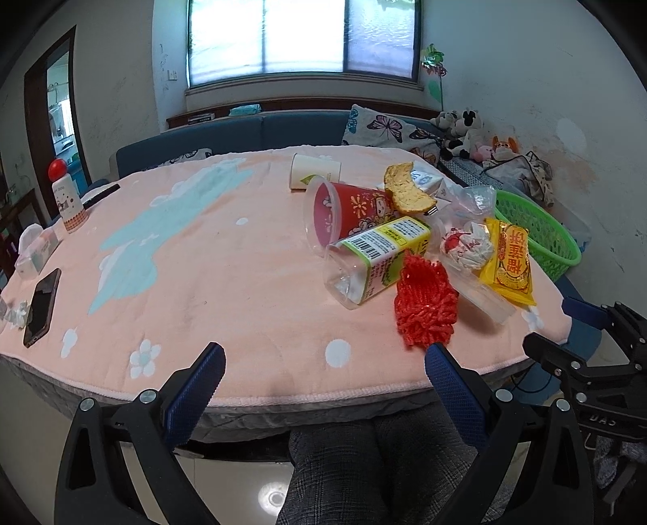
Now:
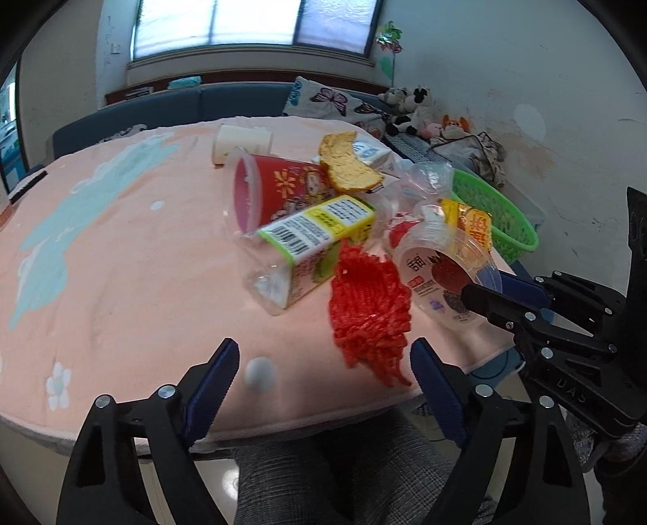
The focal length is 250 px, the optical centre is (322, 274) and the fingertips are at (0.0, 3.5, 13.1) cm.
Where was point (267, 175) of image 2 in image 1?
[344, 200]
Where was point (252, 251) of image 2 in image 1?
[336, 256]
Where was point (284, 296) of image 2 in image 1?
[360, 293]
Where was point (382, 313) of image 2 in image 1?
[434, 304]
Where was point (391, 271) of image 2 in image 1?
[441, 273]
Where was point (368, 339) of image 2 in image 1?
[423, 323]
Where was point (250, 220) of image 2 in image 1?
[332, 235]
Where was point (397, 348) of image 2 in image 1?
[445, 334]
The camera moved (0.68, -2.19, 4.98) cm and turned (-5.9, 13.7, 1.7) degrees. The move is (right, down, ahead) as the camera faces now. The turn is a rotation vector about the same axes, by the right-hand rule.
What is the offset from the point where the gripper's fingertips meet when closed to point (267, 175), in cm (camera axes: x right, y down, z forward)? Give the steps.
Same point in image 1: (344, 200)
Lens distortion: too large to triangulate
Estimated depth ≈ 18.4 cm
Right of the camera ≈ -4.4 cm
Down from the camera ≈ -7.9 cm
From the fingertips = (right, down, depth) - fingertips = (-4.4, -7.9, 18.4) - (0.0, 3.5, 13.1) = (-4.4, -11.4, 5.3) cm
If I closed now, would that point be between the fingertips? no
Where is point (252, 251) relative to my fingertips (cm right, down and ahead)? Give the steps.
Same point in image 1: (336, 256)
Lens distortion: too large to triangulate
Estimated depth ≈ 15.3 cm
Right of the camera = (x - centre x) × depth / focal length = (252 - 322) × 15.3 / 250 = -4.3 cm
Down from the camera = (y - centre y) × depth / focal length = (251 - 274) × 15.3 / 250 = -1.4 cm
From the fingertips = (right, down, depth) - fingertips = (-4.3, -1.4, 15.3) - (0.0, 3.5, 13.1) = (-4.3, -4.9, 2.2) cm
If I closed now, would that point be between the fingertips? no
